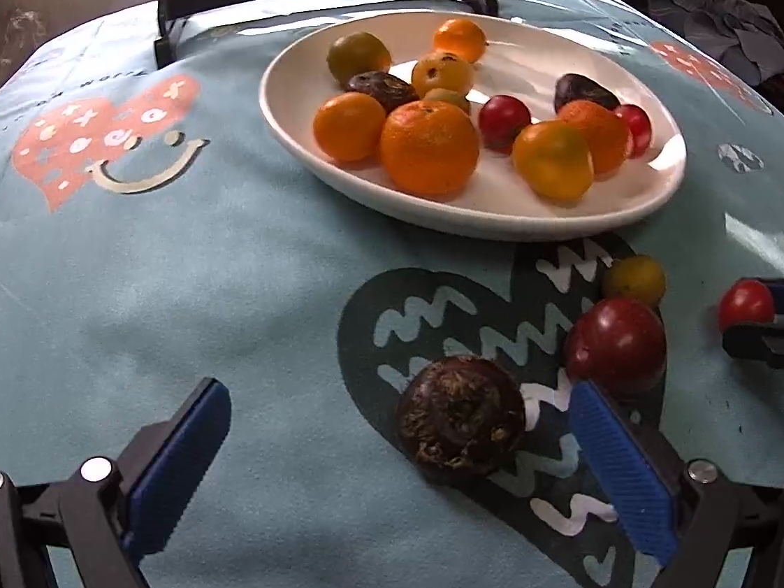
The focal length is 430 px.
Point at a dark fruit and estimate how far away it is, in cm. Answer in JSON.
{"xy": [462, 413], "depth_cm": 12.4}
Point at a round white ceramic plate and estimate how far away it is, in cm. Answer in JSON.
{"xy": [524, 63], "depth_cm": 31.2}
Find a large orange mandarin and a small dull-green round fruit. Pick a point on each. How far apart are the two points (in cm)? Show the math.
Large orange mandarin: at (427, 145), depth ~ 17.8 cm
Small dull-green round fruit: at (636, 277), depth ~ 15.9 cm
Offset in the image plane ~ 10.4 cm
Depth offset = 17.8 - 15.9 = 1.9 cm
Straight-line distance = sqrt(offset in the image plane**2 + depth offset**2) = sqrt(10.4**2 + 1.9**2) = 10.6 cm
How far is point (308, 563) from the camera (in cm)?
10.6
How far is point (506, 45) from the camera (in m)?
0.316
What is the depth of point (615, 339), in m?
0.128
